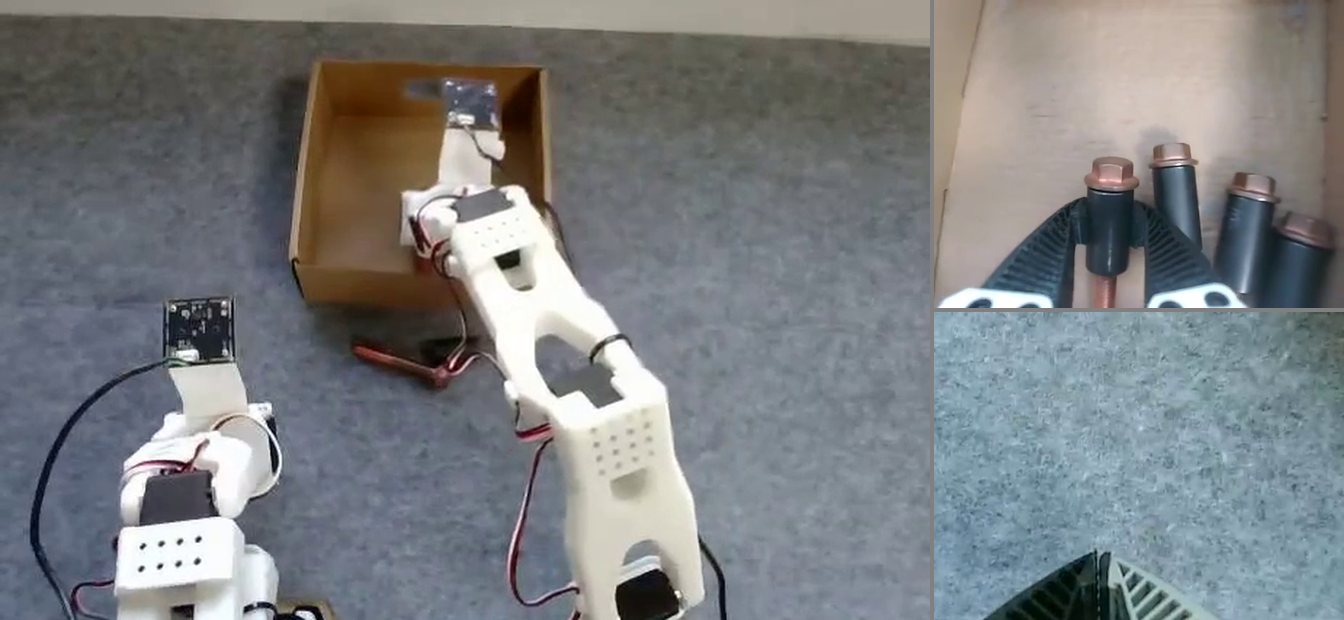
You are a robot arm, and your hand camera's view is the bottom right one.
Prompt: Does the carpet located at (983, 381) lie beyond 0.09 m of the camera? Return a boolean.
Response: True

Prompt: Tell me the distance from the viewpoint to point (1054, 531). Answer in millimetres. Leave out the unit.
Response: 141

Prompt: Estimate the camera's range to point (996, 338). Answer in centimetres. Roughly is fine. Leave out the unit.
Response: 15

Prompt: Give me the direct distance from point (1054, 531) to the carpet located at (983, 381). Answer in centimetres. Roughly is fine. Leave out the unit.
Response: 5

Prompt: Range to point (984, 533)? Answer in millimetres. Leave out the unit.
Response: 141

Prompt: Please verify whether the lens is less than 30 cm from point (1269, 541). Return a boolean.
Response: True

